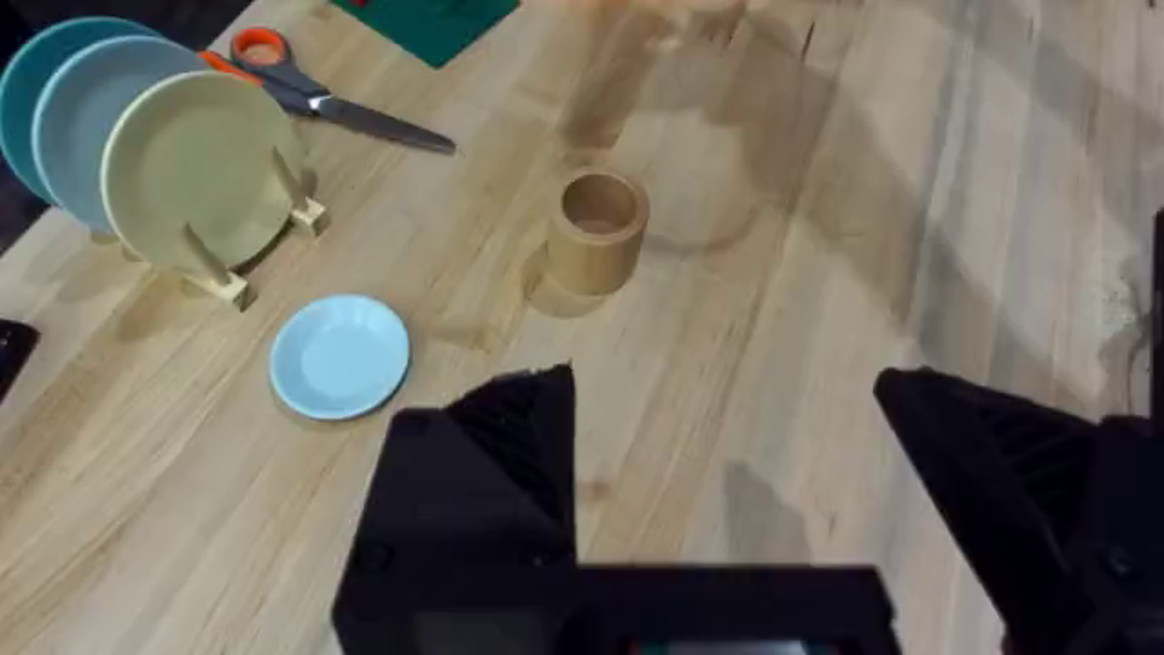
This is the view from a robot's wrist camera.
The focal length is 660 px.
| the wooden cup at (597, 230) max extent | 7 cm |
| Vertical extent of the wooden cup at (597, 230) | 6 cm |
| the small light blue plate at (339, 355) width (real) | 8 cm |
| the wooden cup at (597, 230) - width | 5 cm |
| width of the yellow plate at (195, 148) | 11 cm |
